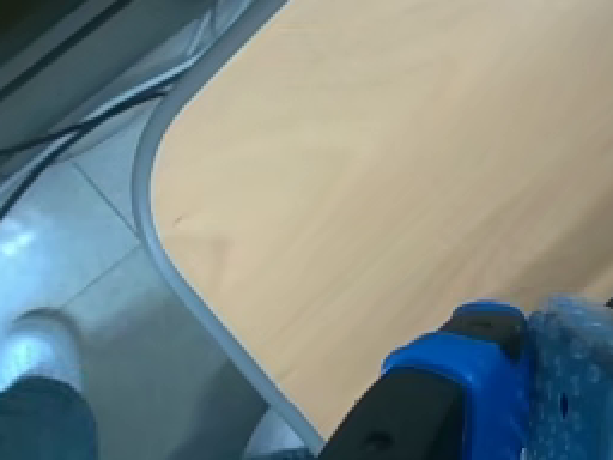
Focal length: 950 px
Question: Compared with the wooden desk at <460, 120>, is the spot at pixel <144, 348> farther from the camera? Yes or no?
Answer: Yes

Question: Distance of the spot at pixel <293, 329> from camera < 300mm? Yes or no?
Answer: No

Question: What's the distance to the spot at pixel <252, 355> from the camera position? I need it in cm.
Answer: Roughly 38.8cm

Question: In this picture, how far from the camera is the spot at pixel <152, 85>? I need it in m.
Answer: Roughly 1.079m

